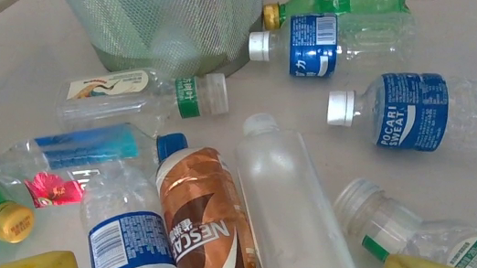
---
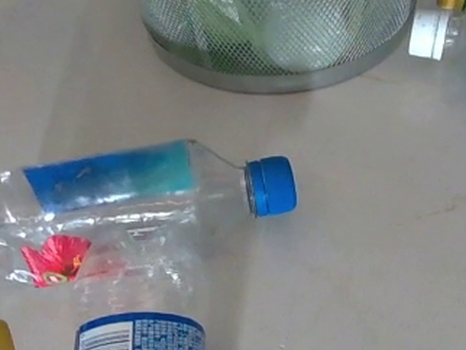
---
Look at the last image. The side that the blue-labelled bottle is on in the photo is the left.
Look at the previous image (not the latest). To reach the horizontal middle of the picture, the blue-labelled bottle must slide left.
